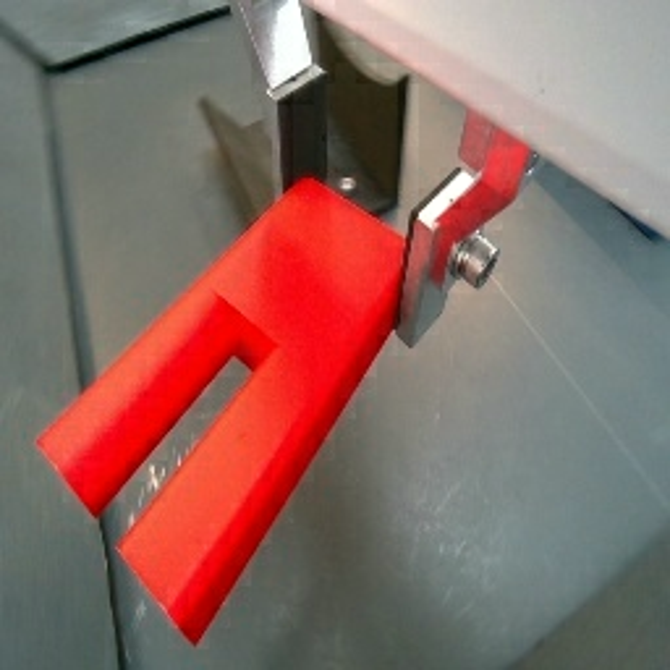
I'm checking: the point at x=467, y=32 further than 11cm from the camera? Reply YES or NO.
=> NO
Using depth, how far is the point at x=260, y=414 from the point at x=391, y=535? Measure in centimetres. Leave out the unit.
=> 11.8
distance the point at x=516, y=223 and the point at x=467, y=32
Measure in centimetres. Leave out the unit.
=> 24.8
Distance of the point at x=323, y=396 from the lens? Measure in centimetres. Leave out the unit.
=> 11.0
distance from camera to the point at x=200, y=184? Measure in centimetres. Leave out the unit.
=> 32.0
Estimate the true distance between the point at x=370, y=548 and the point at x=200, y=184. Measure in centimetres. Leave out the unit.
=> 24.0
